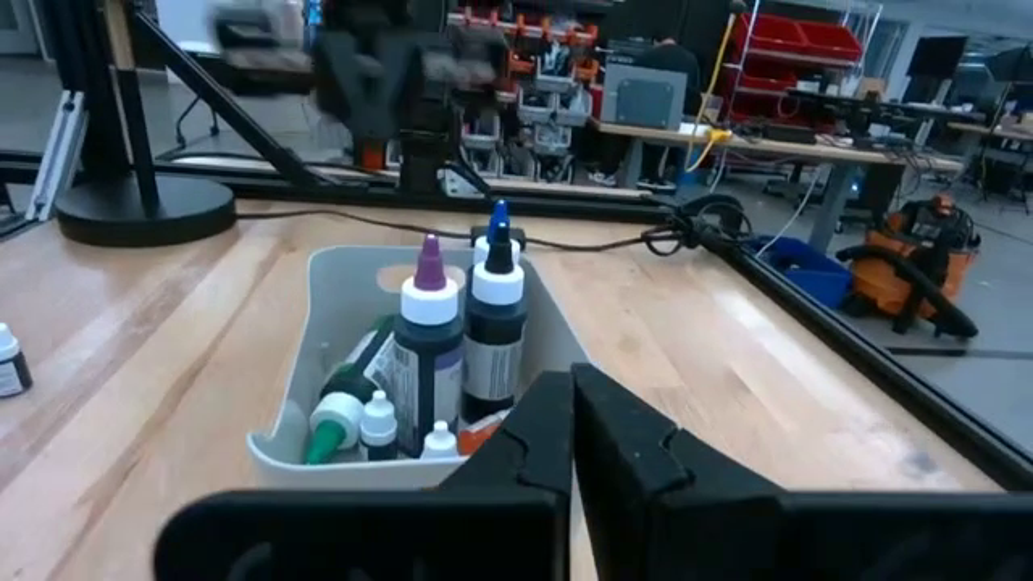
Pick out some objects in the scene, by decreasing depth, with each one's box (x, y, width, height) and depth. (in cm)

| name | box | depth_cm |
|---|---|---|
| red storage bin | [739, 61, 58, 33] | 365.5 |
| red storage bin | [799, 21, 65, 42] | 356.5 |
| red storage bin | [733, 15, 76, 40] | 353.7 |
| black computer monitor | [909, 37, 59, 42] | 348.3 |
| blue plastic bin | [752, 237, 100, 73] | 239.3 |
| orange vacuum cleaner | [836, 194, 145, 145] | 232.1 |
| gray box | [600, 65, 86, 66] | 212.3 |
| gray plastic bin | [533, 124, 40, 33] | 211.7 |
| gray plastic bin | [555, 89, 37, 38] | 208.8 |
| gray plastic bin | [534, 56, 42, 38] | 205.2 |
| gray plastic bin | [247, 247, 341, 244] | 33.7 |
| bottle with black cap | [462, 223, 66, 200] | 27.5 |
| small white-capped bottle | [360, 391, 37, 71] | 25.1 |
| bottle with purple cap | [391, 236, 72, 222] | 24.9 |
| small white-capped bottle | [421, 421, 37, 37] | 23.5 |

